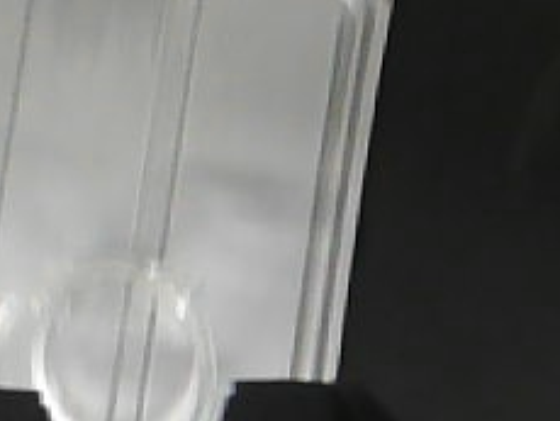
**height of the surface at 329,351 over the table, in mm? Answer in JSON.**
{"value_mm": 0}

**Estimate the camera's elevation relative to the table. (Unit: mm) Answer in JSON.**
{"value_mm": 307}

